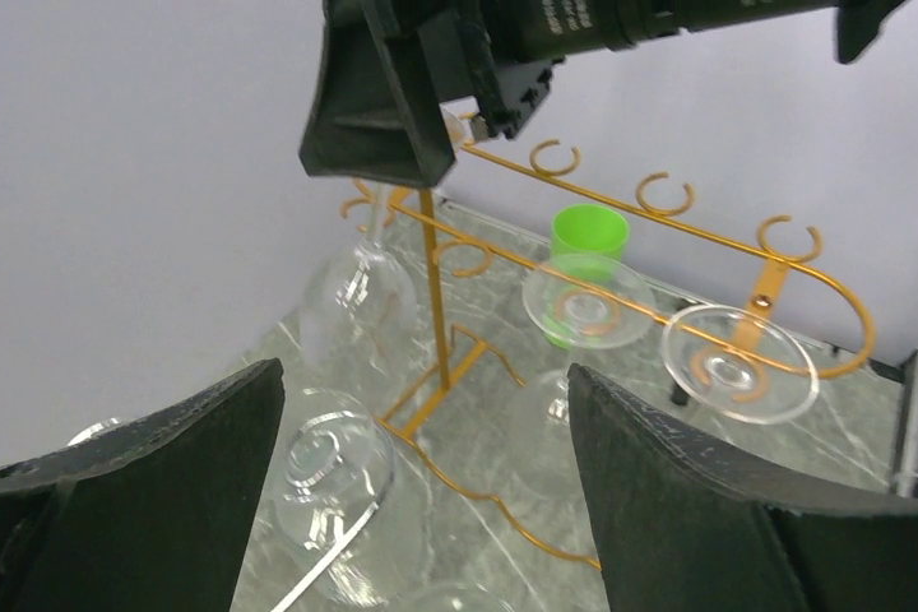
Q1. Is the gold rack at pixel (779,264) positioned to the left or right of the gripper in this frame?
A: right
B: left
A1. A: right

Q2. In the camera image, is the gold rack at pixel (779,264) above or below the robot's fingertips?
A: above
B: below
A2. A: above

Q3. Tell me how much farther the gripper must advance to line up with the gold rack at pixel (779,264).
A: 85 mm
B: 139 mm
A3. B: 139 mm

